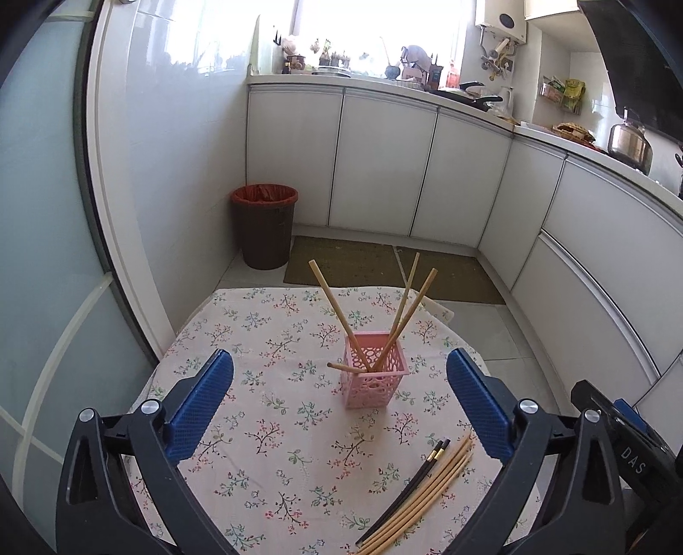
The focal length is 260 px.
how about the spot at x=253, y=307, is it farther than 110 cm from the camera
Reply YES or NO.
NO

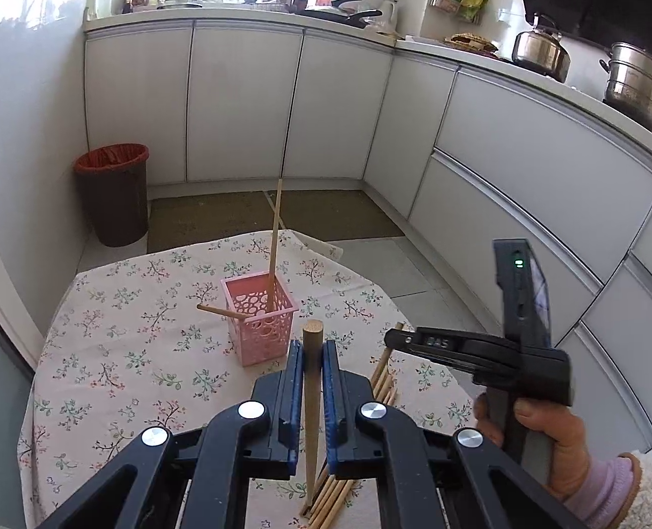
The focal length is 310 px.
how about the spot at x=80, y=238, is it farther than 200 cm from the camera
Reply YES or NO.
NO

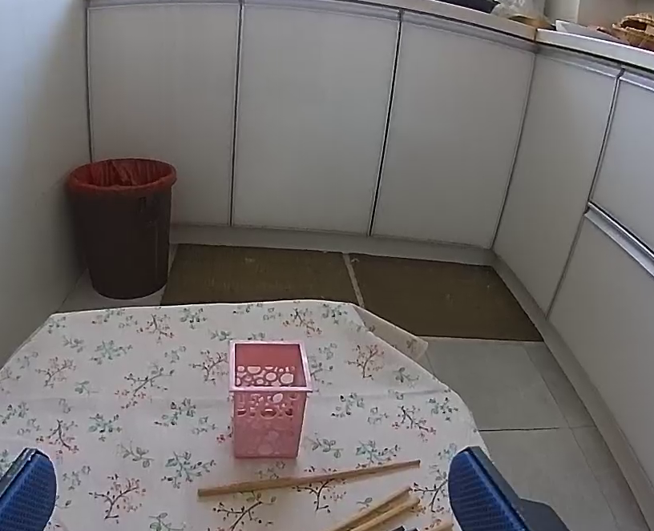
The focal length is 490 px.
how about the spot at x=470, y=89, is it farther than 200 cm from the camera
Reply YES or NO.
NO

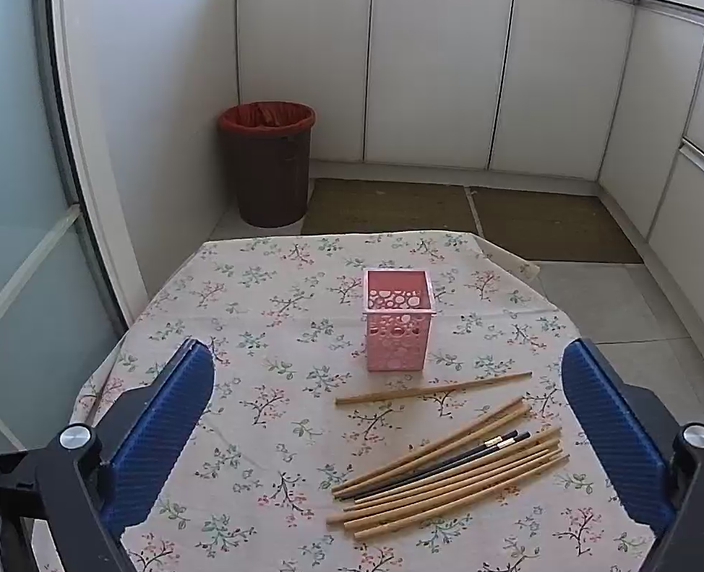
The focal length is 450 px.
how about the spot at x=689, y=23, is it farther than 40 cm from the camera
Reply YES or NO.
YES

